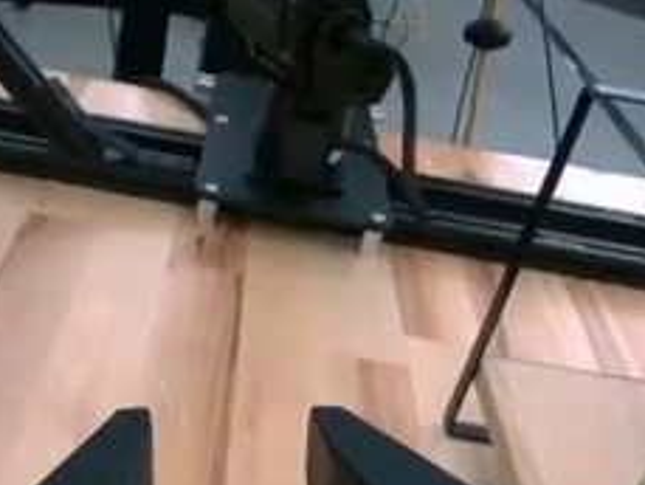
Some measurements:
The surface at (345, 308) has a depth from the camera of 54.2 centimetres.
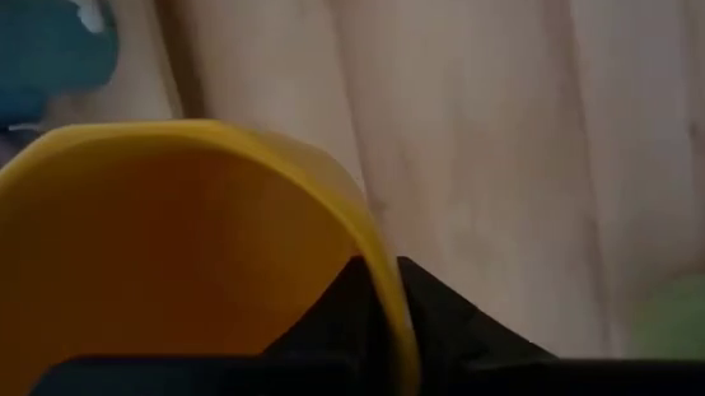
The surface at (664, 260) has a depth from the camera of 23.8 centimetres.
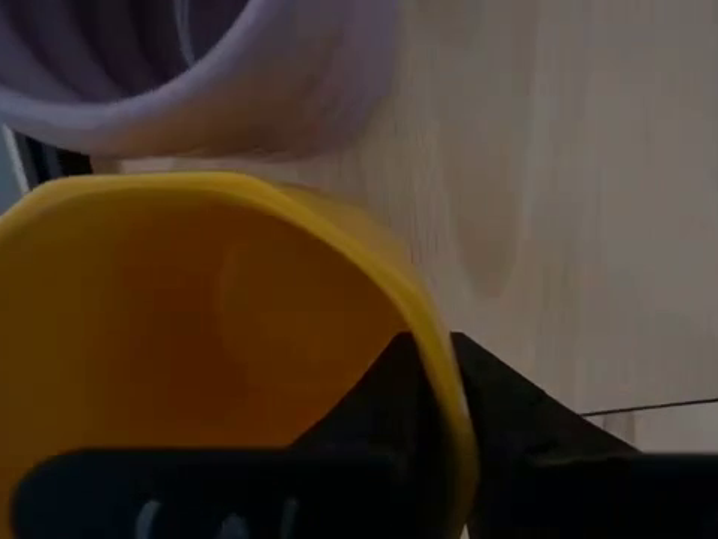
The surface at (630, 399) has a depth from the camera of 17.9 centimetres.
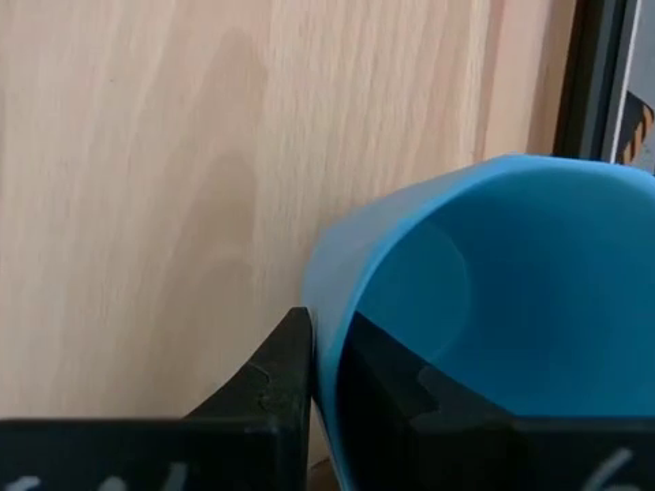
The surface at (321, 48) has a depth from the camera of 18.2 centimetres.
